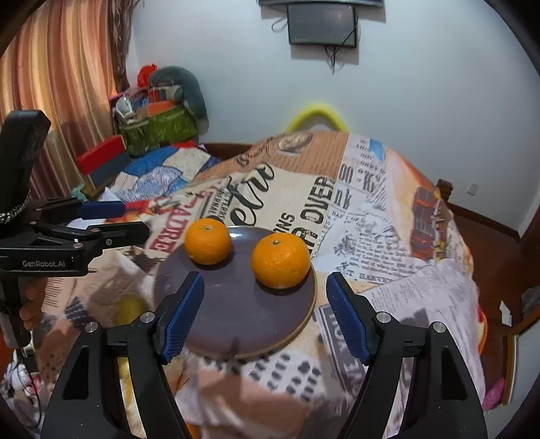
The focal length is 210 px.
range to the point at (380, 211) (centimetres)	35.2
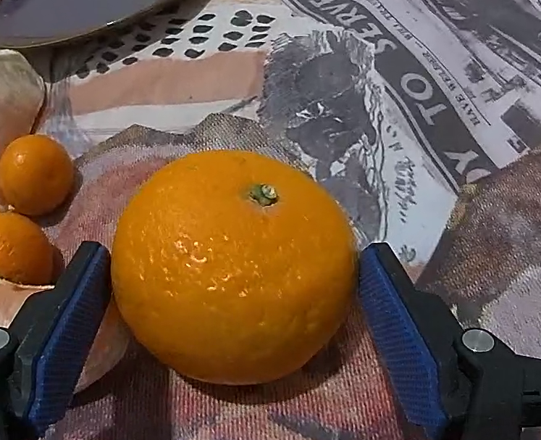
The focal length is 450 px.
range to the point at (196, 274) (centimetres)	9.3
